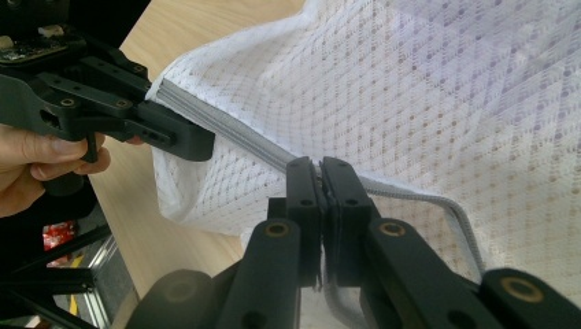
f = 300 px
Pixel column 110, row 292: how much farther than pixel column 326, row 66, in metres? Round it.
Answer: 1.12
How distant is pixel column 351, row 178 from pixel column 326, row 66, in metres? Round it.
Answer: 0.11
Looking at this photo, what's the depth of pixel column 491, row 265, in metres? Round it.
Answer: 0.12
